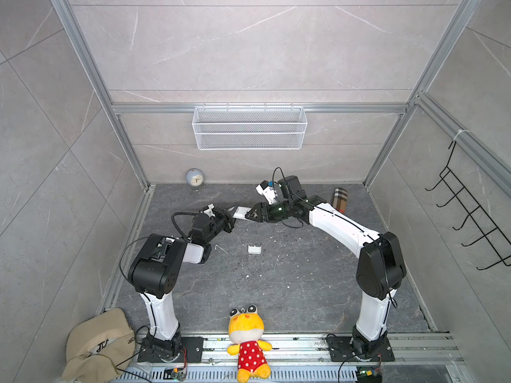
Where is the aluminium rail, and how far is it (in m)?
(300, 349), 0.763 m
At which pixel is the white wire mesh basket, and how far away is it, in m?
(215, 131), 0.900 m
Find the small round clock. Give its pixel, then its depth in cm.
(194, 177), 116.1 cm
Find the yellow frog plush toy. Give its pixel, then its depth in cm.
(246, 325), 72.7 cm
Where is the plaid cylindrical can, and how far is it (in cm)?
(340, 194), 114.2 cm
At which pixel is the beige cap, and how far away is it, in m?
(101, 347), 0.752 m
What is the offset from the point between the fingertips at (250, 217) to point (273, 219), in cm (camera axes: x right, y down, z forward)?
7.6, 0.3, -6.9
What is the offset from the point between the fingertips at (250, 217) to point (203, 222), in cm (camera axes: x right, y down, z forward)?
-15.5, 1.1, -10.5
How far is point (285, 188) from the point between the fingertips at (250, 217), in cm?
19.5
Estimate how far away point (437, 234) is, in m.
0.840
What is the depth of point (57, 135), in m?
0.696
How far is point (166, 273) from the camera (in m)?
0.509
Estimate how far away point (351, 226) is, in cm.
56.4
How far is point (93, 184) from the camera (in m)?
0.855
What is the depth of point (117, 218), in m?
1.019
